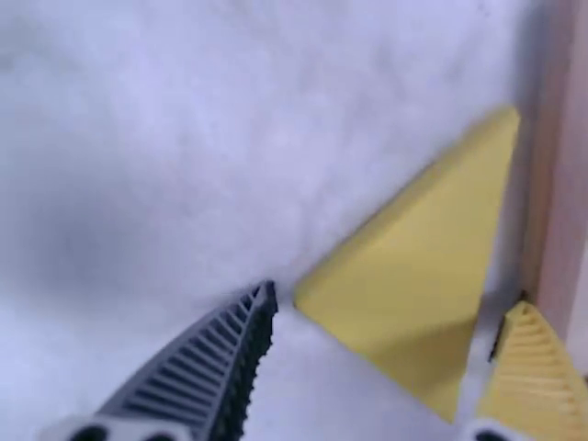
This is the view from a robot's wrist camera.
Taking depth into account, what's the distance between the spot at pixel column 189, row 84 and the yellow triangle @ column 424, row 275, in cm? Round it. Estimated: 7cm.
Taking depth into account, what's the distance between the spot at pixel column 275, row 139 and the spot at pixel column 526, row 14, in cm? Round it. Estimated: 6cm.
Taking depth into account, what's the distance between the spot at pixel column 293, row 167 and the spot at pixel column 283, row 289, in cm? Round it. Estimated: 4cm.
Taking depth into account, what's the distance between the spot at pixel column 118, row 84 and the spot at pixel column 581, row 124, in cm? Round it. Estimated: 10cm.
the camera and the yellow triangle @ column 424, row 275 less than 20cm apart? Yes.
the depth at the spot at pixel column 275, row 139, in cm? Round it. 10cm.
